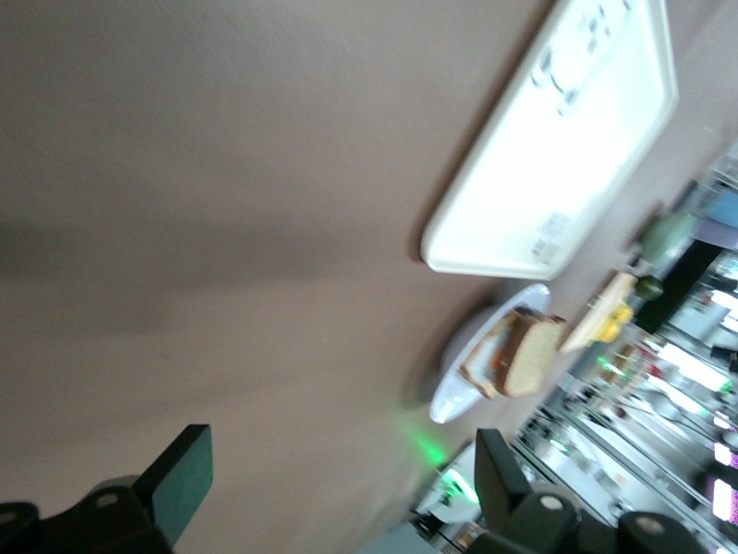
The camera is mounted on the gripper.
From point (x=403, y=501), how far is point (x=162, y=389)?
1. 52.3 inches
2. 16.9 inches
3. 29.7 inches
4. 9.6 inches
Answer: 3
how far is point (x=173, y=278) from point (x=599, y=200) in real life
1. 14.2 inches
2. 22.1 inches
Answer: 2
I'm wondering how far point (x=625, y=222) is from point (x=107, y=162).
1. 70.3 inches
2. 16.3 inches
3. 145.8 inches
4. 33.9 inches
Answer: 4
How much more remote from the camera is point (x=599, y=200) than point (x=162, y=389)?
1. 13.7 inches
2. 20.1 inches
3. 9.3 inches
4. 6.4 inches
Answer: 1
